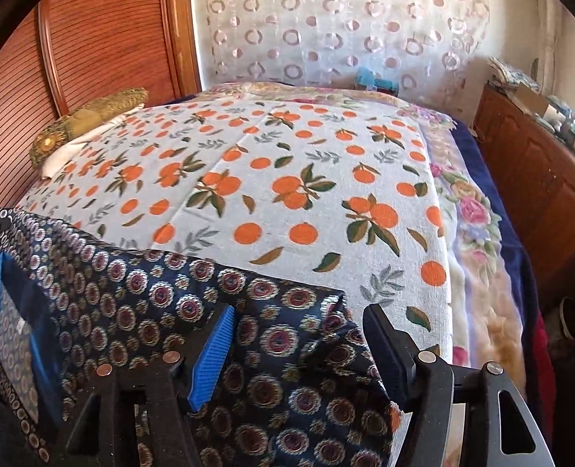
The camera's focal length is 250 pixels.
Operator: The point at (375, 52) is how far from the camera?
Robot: The camera is 139.4 cm from the point at (375, 52).
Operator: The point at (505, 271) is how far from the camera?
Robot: The camera is 41.3 cm from the point at (505, 271).
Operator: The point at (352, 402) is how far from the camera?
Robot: The camera is 8.1 cm from the point at (352, 402).
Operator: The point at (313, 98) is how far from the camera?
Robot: The camera is 105.6 cm from the point at (313, 98).
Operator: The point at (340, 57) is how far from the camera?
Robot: The camera is 150.9 cm from the point at (340, 57).
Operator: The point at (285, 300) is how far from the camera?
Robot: The camera is 11.0 cm from the point at (285, 300).
